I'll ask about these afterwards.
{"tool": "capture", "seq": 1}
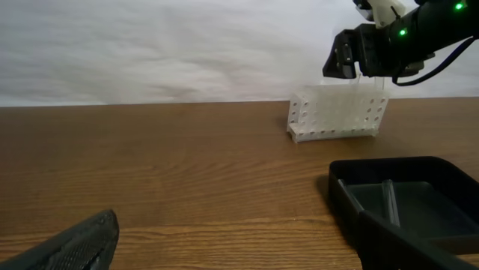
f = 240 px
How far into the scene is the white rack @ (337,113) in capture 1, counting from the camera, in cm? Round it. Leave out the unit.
46
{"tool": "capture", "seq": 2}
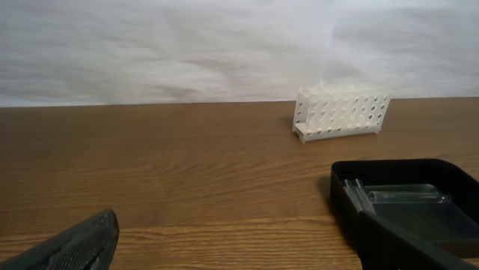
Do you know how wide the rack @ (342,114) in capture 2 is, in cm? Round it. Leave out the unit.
10
